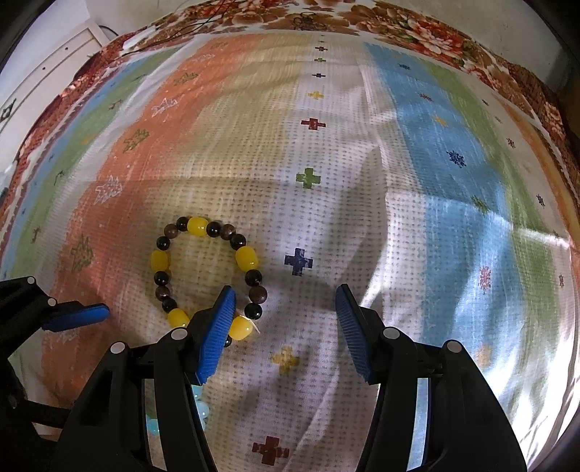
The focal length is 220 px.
Q1. Is the gap between the camera and the colourful cloth seen at 362,181 smaller than 8.8 in?
[a] No [b] Yes
A1. b

Q2. Nearer to camera: the surface at 163,349, or the surface at 127,259?
[a] the surface at 163,349 [b] the surface at 127,259
A2. a

Q3. Is the surface at 220,205 or the surface at 193,349 the nearer one?
[a] the surface at 220,205 [b] the surface at 193,349
A3. b

Q4. Could you estimate how far the surface at 372,203 is from the camera?
[a] 5 in [b] 14 in [c] 9 in
A4. a

Q5. Checking: how far is the surface at 276,225 from my camera right now?
[a] 9 in [b] 5 in [c] 15 in
A5. b

